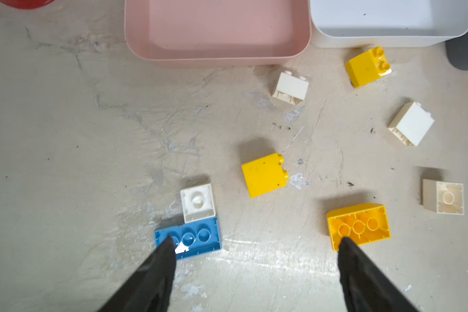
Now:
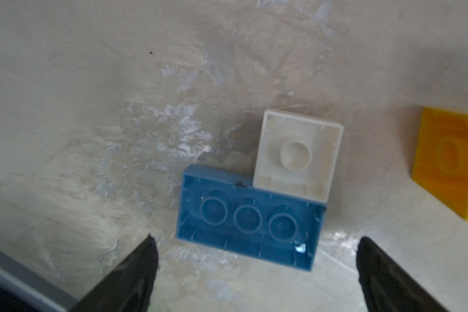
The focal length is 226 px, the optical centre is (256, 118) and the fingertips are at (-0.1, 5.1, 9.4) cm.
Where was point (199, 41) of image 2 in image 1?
[146, 173]
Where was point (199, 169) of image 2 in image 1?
[161, 228]
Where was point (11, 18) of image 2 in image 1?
[50, 198]
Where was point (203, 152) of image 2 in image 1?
[161, 220]
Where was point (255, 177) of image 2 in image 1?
[185, 219]
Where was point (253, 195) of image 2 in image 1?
[187, 226]
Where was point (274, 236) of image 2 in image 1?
[202, 241]
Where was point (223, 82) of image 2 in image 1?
[161, 185]
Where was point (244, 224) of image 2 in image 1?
[187, 243]
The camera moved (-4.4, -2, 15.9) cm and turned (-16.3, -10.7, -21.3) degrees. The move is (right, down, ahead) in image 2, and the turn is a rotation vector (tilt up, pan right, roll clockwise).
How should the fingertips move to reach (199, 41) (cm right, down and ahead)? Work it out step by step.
In image 1: (146, 173)
Lens distortion: small, but non-square pixels can throw off triangulation
Depth by eye ≈ 10.3 cm
Right of the camera ≈ -2.6 cm
Down from the camera ≈ -3.3 cm
Offset = (right, down, depth) - fingertips = (-2.6, -3.3, 10.3) - (-0.1, 5.1, 9.4) = (-2.5, -8.4, 0.9) cm
Between the fingers? no
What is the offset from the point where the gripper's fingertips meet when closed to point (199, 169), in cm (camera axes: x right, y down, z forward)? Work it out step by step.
In image 1: (161, 228)
Lens distortion: small, but non-square pixels can throw off triangulation
Depth by eye ≈ 10.3 cm
Right of the camera = (x - centre x) × depth / focal length = (199 - 256) × 10.3 / 226 = -2.6 cm
Down from the camera = (y - centre y) × depth / focal length = (169 - 118) × 10.3 / 226 = 2.3 cm
Offset = (right, down, depth) - fingertips = (-2.6, 2.3, 10.3) - (-0.1, 5.1, 9.4) = (-2.5, -2.8, 0.9) cm
Between the fingers? no
